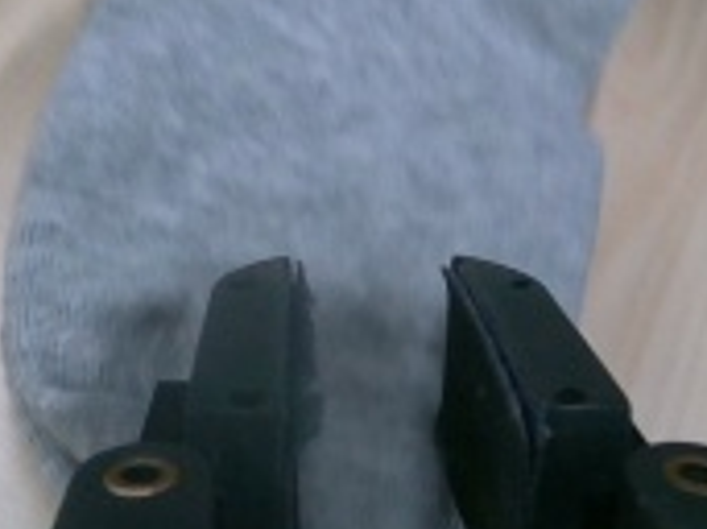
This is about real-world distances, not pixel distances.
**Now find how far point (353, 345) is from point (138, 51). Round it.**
5 cm

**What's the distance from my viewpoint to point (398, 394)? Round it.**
10 cm

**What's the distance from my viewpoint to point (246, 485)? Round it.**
7 cm

